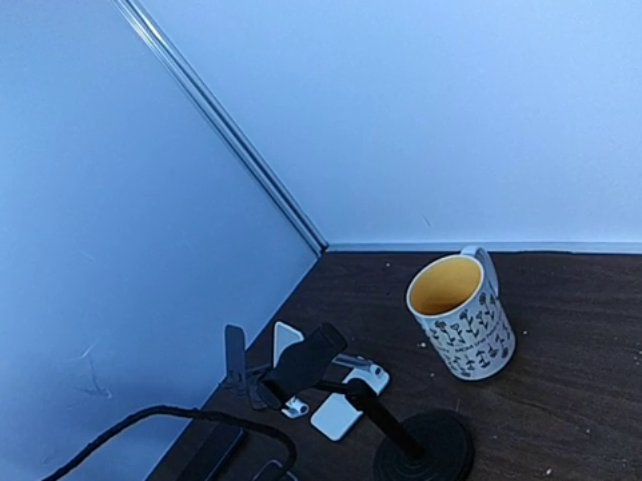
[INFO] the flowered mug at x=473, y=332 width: 8.1cm
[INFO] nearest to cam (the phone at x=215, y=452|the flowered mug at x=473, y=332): the flowered mug
